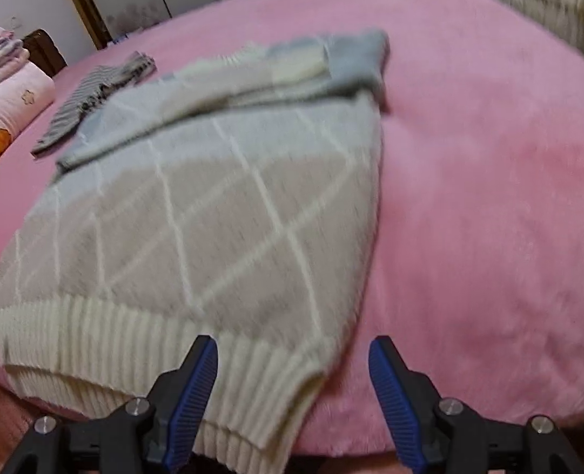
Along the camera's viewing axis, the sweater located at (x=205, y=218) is 8.8 inches out.
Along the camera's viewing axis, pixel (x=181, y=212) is 9.3 inches out.
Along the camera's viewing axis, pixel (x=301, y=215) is 8.1 inches out.
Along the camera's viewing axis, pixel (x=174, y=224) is 9.0 inches out.
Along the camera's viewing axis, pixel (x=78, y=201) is 12.2 inches out.
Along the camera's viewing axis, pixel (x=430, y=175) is 8.4 inches out.
